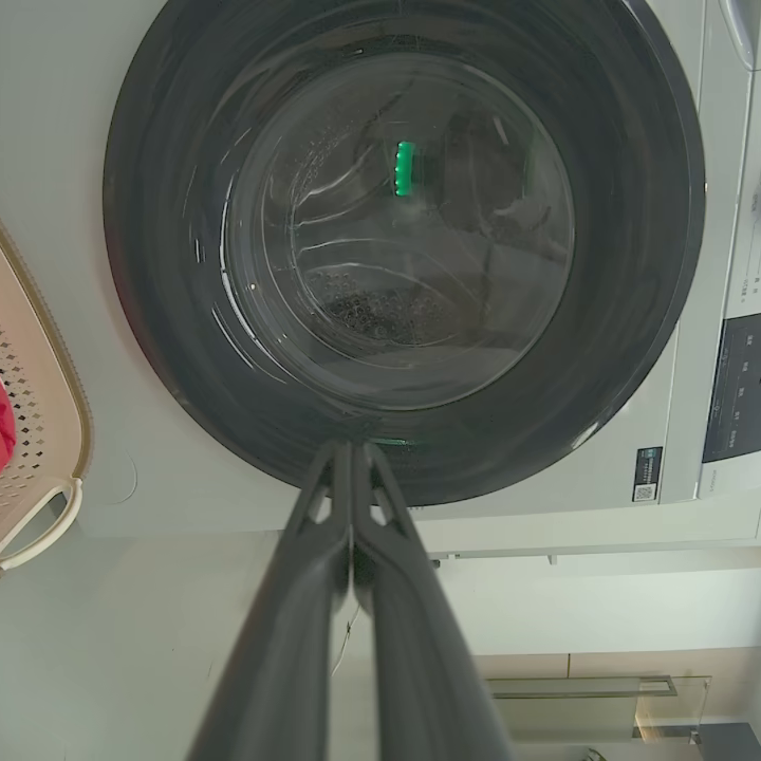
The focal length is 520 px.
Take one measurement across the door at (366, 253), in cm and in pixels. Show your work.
True span ≈ 44.2 cm
Edge pixels: (109, 253), (695, 253)
Span in pixels = 695 − 109 = 586 px
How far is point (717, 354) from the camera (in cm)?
42.1
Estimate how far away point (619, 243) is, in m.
0.376
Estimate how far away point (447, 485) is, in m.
0.481
